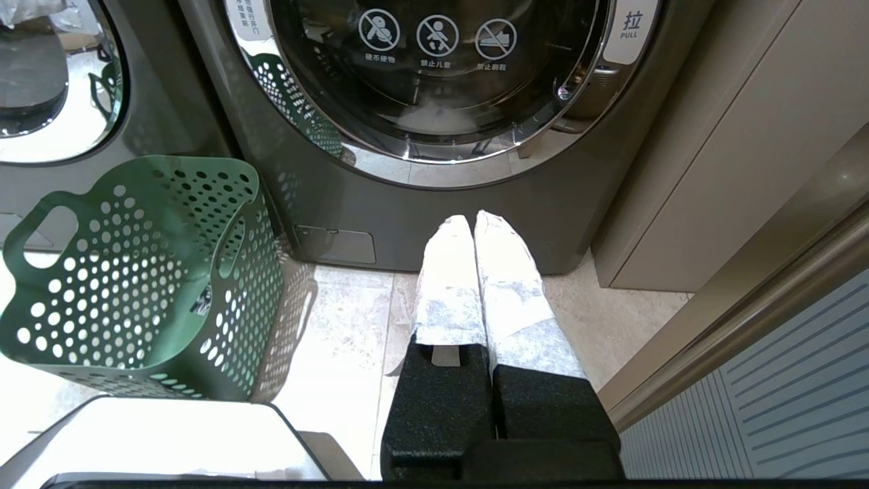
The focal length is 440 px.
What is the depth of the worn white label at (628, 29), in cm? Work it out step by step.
Real size ≈ 4.8 cm
Edges: (612, 25), (648, 34)
Size in the image = √((648 − 612)² + (34 − 25)²) = 37 px
Distance from the camera = focal length × real size / size in the image = 440 × 4.8 / 37 = 57.1 cm
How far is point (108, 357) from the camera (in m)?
0.751
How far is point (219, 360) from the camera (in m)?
0.656
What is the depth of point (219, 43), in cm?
59.0
